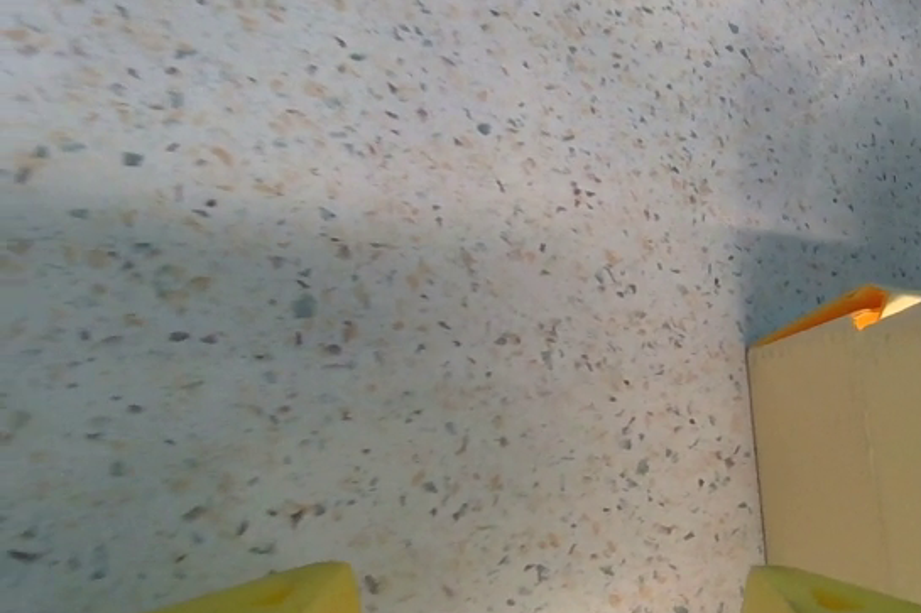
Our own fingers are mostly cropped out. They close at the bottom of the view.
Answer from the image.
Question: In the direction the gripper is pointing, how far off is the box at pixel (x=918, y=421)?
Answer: 46 millimeters.

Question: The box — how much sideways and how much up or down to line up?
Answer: Right by 74 millimeters / up by 1 millimeter.

